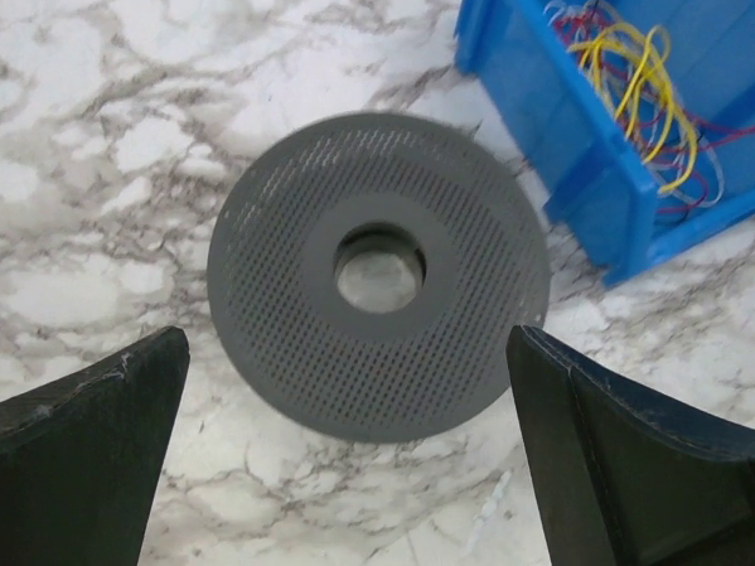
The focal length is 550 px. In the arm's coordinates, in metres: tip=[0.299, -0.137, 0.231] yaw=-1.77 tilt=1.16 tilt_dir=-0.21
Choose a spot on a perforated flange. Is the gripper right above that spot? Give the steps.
Perforated flange: at (377, 377)
Spot straight below the gripper: (353, 386)
Offset right in the picture ≈ 0.013 m
Offset up in the picture ≈ 0.005 m
Picture right, in the arm's axes = (cos(yaw), sin(yaw)) = (cos(-1.77), sin(-1.77)) = (-0.198, -0.980)
Picture up, in the arm's axes = (-sin(yaw), cos(yaw)) = (0.980, -0.198)
Move = offset right × picture right + offset up × picture up = 0.013 × (-0.198, -0.980) + 0.005 × (0.980, -0.198) = (0.002, -0.014) m
New position = tip + move = (0.299, -0.137) + (0.002, -0.014) = (0.301, -0.151) m
Length of the move = √(0.002² + (-0.014)²) = 0.014 m
Lined up (within 0.02 m)? 0.014 < 0.02, so yes
